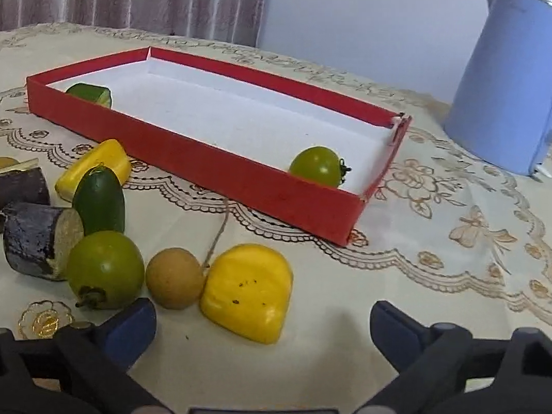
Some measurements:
**Question:** If the image were flipped so that left becomes right, which side of the pale blue electric kettle would the small tan round fruit located at column 174, row 279 be on, left or right?
**Answer:** right

**Question:** With x set to the round green tomato located at column 317, row 165's center column, would img[:, :x] contain the pale blue electric kettle's center?
**Answer:** no

**Question:** Which horizontal direction in the image must a gripper holding the yellow pepper chunk go to deliver it to the green round fruit located at column 104, row 269, right or left?
**Answer:** left

**Question:** If a sonar at the camera pinged, whose echo would come back first, the pale blue electric kettle or the green round fruit located at column 104, row 269?
**Answer:** the green round fruit

**Question:** If this photo is mirrored horizontally, which side of the small tan round fruit located at column 174, row 279 will the round green tomato located at column 317, row 165 be on, left or right?
**Answer:** left

